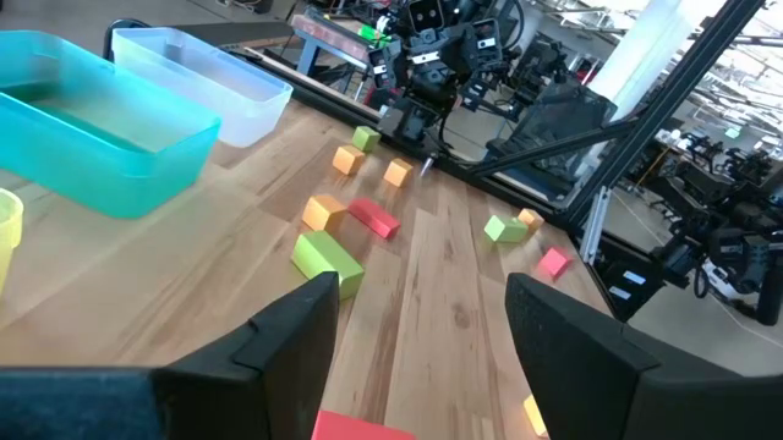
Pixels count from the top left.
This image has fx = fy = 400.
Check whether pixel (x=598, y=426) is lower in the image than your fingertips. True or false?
true
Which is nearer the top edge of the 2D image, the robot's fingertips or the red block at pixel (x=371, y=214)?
the red block at pixel (x=371, y=214)
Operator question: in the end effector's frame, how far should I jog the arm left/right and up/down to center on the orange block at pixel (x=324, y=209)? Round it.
left by 8 cm, down by 7 cm
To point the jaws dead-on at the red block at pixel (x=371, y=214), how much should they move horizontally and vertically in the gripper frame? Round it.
left by 4 cm, down by 9 cm
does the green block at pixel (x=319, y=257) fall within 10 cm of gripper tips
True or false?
false
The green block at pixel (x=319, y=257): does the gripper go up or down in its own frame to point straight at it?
down
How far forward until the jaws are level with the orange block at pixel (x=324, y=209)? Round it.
28 cm
